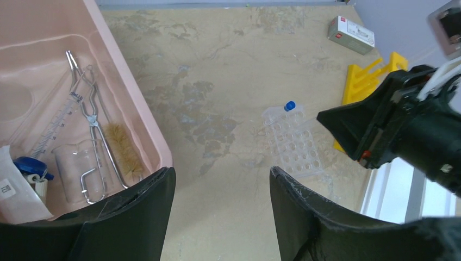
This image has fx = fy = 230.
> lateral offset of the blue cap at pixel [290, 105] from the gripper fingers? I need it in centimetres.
Right 9.7 centimetres.
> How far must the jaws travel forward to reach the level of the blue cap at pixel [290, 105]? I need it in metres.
0.199 metres.
